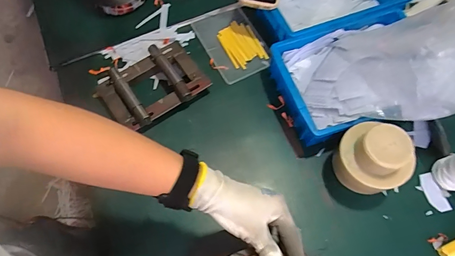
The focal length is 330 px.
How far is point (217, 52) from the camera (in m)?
0.710
